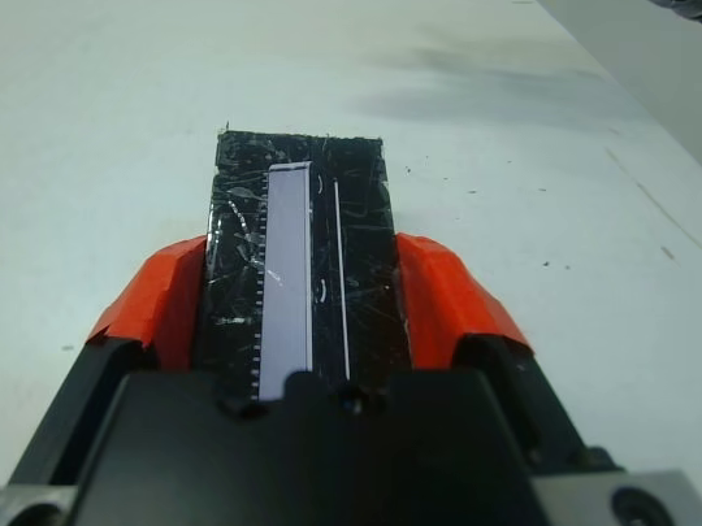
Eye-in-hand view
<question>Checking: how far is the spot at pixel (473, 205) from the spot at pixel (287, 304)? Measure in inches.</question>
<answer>4.5</answer>
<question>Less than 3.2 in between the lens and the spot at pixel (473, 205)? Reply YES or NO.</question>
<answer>NO</answer>
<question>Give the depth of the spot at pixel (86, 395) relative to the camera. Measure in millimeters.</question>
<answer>61</answer>
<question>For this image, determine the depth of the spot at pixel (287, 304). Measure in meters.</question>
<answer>0.106</answer>
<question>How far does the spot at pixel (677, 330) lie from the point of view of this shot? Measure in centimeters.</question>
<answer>15.6</answer>
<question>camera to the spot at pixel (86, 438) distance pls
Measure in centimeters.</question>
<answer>5.8</answer>
